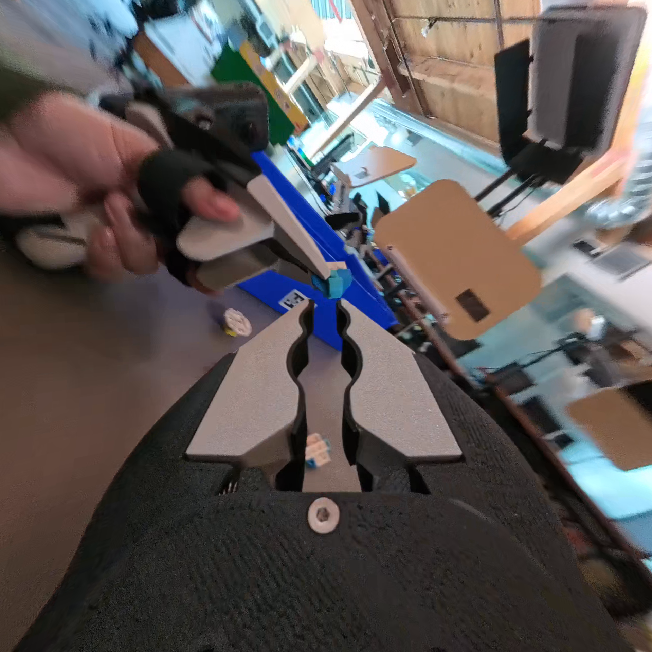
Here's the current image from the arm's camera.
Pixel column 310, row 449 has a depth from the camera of 22 cm.
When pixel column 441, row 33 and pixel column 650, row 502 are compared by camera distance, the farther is pixel column 441, row 33.
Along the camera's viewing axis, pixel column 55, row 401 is 12 cm out.
